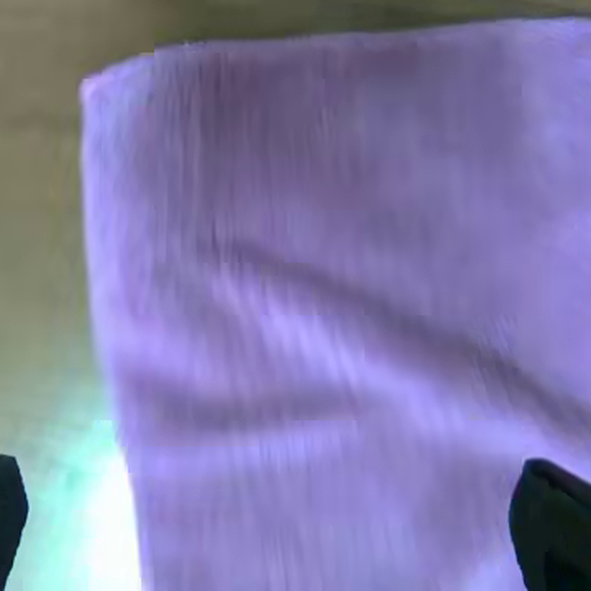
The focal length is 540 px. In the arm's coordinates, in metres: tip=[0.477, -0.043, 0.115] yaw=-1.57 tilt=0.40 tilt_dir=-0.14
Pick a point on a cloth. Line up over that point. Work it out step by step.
Cloth: pixel (424, 296)
Spot straight below the gripper: (242, 358)
Error right in the image ≈ 0.075 m
Error up in the image ≈ 0.026 m
Image right, in the arm's axes = (cos(yaw), sin(yaw)) = (cos(-1.57), sin(-1.57)) = (0.001, -1.000)
Image up, in the arm's axes = (-sin(yaw), cos(yaw)) = (1.000, 0.001)
Move = error right · image right + error up · image up = 0.075 · (0.001, -1.000) + 0.026 · (1.000, 0.001) = (0.026, -0.075) m
Goal = tip + move = (0.477, -0.043) + (0.026, -0.075) = (0.503, -0.118) m
Distance to move = √(0.026² + (-0.075)²) = 0.079 m
Lined up already (within 0.02 m)? 0.079 ≥ 0.02, so no
